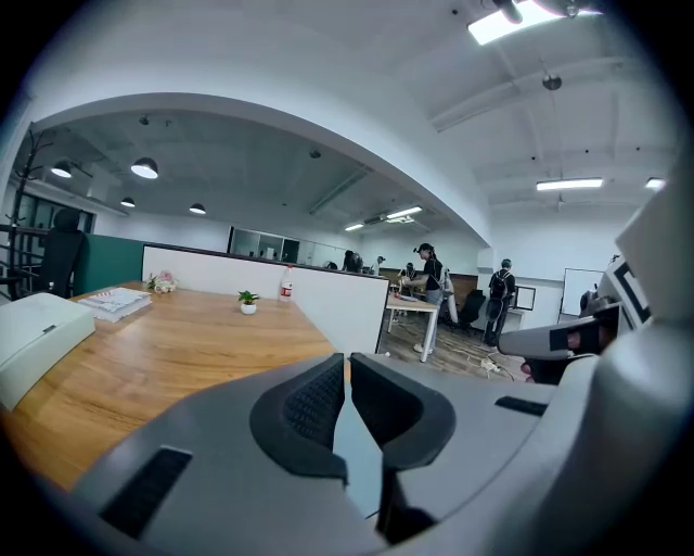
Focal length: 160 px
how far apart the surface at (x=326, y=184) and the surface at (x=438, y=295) 390 centimetres
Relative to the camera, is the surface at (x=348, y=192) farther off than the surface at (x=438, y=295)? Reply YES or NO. YES
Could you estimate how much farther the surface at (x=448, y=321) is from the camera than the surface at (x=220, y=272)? 280 centimetres
